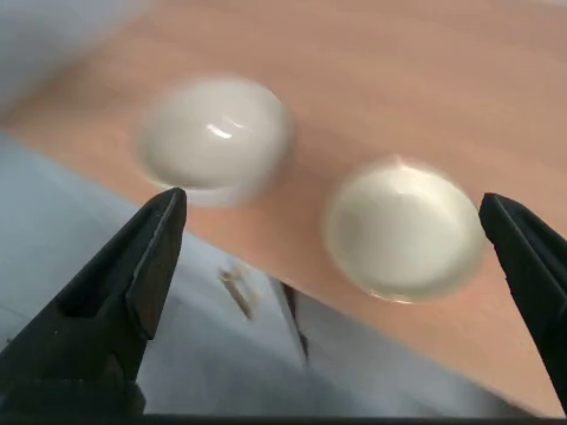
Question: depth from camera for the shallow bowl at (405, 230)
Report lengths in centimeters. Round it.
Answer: Roughly 37 centimeters

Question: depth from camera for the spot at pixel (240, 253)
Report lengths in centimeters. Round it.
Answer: Roughly 38 centimeters

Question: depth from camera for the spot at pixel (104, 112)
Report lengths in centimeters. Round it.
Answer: Roughly 53 centimeters

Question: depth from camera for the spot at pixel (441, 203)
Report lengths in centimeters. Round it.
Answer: Roughly 37 centimeters

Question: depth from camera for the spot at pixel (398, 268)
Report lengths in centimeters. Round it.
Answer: Roughly 35 centimeters

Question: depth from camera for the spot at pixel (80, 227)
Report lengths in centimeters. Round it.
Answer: Roughly 82 centimeters

